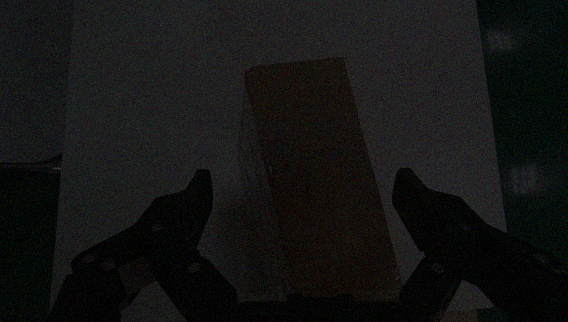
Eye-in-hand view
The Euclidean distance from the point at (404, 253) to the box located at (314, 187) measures 0.26 m.
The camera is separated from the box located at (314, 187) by 0.15 m.
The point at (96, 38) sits 0.36 m from the camera.
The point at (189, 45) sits 0.37 m from the camera.
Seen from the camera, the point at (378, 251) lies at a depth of 0.15 m.
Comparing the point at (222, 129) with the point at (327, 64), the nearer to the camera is the point at (327, 64).
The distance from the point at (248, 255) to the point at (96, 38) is 0.33 m.
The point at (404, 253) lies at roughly 0.35 m from the camera.
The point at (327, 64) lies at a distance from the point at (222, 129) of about 0.22 m.
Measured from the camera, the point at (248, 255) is 0.34 m away.
